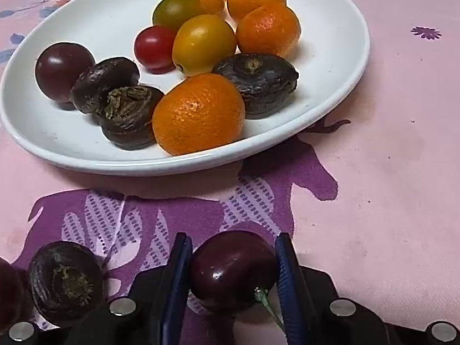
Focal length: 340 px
[request] To put the white oval plate at (332, 90) at the dark cherry at (232, 270), which way in the frame must it move? Answer with up or down.
[reply] Down.
[request] The white oval plate at (332, 90) doesn't move, so does the dark cherry at (232, 270) have to travel farther from the camera or closer to the camera to get to it?
[reply] Farther.
[request] to bring the dark cherry at (232, 270) to the pink deer-print cloth at (454, 140), closer to camera or farther from camera?
[reply] Farther.
[request] Is the width of the dark cherry at (232, 270) smaller than 1 cm? Write 1 for yes and 0 for no.
[reply] 0
